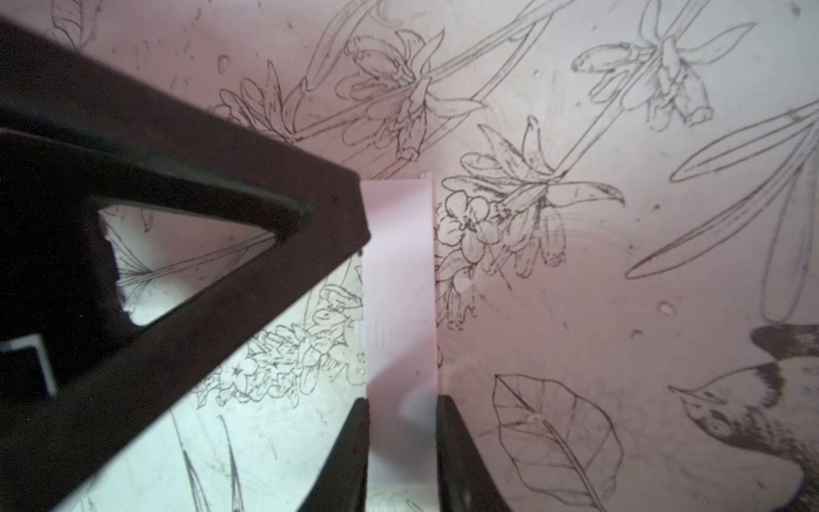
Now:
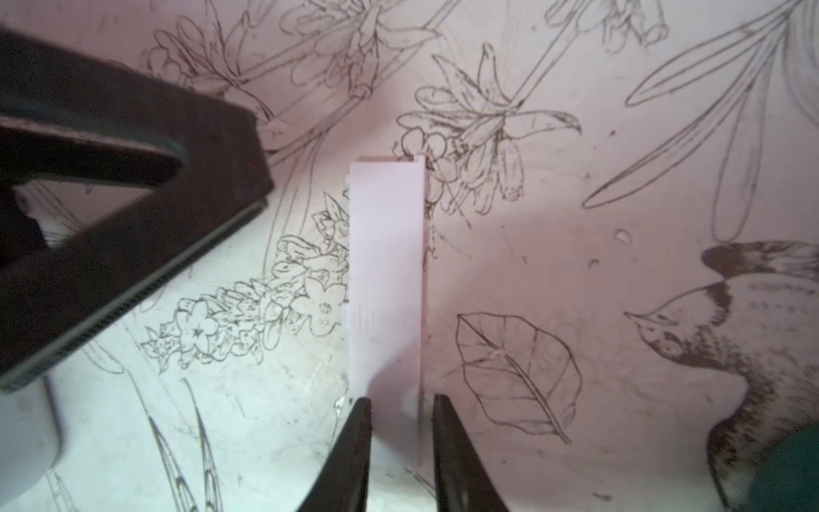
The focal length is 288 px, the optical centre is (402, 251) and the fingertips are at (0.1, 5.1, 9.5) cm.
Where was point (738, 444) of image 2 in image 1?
out of view
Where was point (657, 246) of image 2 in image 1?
[703, 321]
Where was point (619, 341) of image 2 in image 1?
[662, 416]
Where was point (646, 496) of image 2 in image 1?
out of view
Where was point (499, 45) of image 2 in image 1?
[544, 118]
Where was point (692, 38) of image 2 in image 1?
[737, 120]
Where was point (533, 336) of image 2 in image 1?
[573, 402]
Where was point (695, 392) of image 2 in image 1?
[745, 476]
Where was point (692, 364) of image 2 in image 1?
[741, 446]
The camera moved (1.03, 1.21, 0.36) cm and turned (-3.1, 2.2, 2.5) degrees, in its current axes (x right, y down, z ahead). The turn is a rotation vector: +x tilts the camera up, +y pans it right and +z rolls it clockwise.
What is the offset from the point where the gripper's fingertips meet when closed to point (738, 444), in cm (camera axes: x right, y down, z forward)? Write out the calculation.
Same point in image 1: out of view, so can't triangulate
Depth ≈ 8.5 cm
Right of the camera ≈ 9.9 cm
Down from the camera ≈ 5.3 cm
Offset = (right, down, depth) − fingertips = (9.9, 5.3, 8.5) − (0.1, 5.1, 9.5) = (9.8, 0.2, -1.0) cm
Would the fingertips close on that exact spot? no
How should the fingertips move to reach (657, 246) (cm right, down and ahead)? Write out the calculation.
Same point in image 1: (703, 321)
Lens distortion: small, but non-square pixels can throw off triangulation
Depth ≈ 8.5 cm
Right of the camera = (x − centre x) × depth / focal length = (657 − 402) × 8.5 / 288 = 7.5 cm
Down from the camera = (y − centre y) × depth / focal length = (246 − 251) × 8.5 / 288 = -0.1 cm
Offset = (right, down, depth) − fingertips = (7.5, -0.1, 8.5) − (0.1, 5.1, 9.5) = (7.4, -5.2, -1.0) cm
Would the fingertips close on that exact spot? no
